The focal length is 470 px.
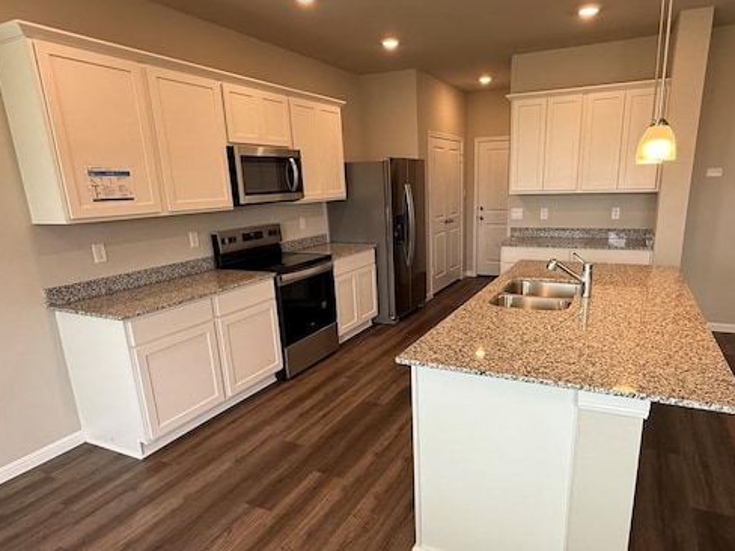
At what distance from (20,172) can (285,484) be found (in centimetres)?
217

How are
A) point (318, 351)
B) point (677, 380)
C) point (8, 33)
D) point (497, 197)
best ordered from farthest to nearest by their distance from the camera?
point (497, 197), point (318, 351), point (8, 33), point (677, 380)

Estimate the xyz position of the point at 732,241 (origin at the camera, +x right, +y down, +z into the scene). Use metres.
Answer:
(3.40, -0.31, 4.15)

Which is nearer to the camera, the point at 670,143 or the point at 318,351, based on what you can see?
the point at 670,143

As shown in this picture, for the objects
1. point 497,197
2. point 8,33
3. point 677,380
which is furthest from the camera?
point 497,197

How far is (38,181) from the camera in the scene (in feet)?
8.64

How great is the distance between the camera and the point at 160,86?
303 centimetres

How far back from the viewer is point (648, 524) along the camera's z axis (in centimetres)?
195

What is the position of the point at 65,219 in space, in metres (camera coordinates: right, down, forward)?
(-1.56, -0.28, 2.61)

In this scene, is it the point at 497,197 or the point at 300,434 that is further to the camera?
the point at 497,197

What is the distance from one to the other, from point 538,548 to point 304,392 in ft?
7.19

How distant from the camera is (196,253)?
12.0 ft

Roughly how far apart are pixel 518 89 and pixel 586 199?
1.32m

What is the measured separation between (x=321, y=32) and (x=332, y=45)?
41cm

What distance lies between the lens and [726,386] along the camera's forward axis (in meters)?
1.29

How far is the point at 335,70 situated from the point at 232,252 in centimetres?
256

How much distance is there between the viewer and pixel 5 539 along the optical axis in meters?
2.21

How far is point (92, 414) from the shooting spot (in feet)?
9.62

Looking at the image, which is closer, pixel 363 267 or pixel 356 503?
pixel 356 503

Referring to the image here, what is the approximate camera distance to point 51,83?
251 cm

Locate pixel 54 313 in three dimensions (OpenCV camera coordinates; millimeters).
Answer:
(-1787, 233, 2847)

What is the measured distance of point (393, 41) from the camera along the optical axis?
4326 mm

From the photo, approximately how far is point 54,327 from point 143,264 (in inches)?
25.6
